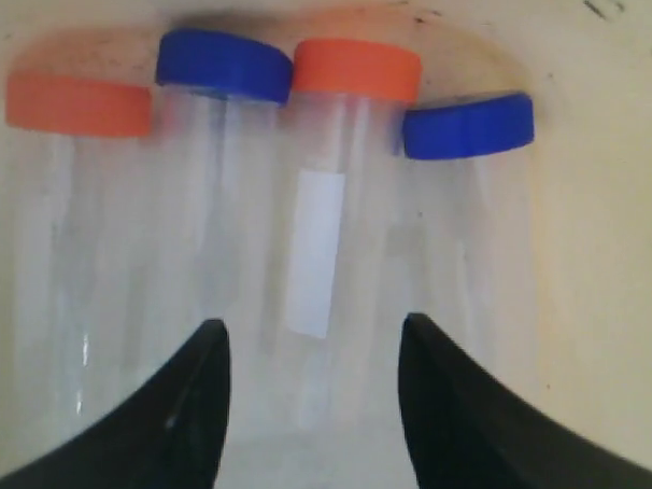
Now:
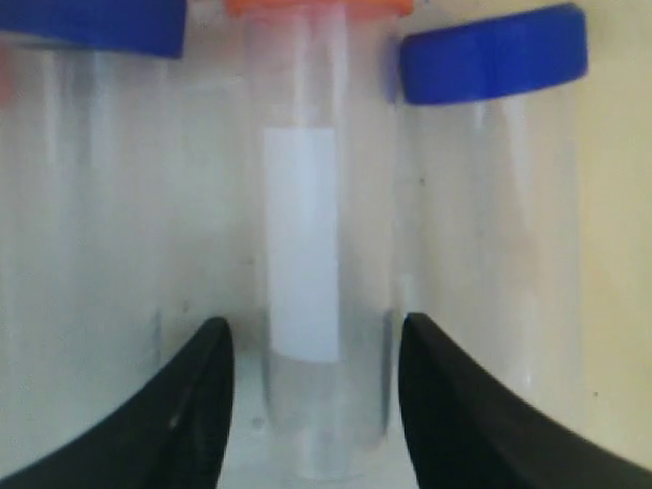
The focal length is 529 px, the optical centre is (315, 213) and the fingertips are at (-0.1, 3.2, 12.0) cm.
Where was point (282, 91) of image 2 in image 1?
[316, 146]
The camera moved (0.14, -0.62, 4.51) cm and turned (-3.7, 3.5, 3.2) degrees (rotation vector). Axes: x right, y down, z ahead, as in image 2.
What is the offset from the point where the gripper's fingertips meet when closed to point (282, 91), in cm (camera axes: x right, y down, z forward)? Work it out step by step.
Same point in image 1: (316, 146)
Lens distortion: too large to triangulate
Estimated depth ~ 10.3 cm
Right of the camera = (x - centre x) * depth / focal length = (282 - 315) * 10.3 / 529 = -0.6 cm
Down from the camera = (y - centre y) * depth / focal length = (91 - 213) * 10.3 / 529 = -2.4 cm
Offset = (right, down, depth) - fingertips = (-0.6, -2.4, 10.3) - (-0.1, 3.2, 12.0) = (-0.5, -5.6, -1.7) cm
Would the fingertips close on that exact spot? no
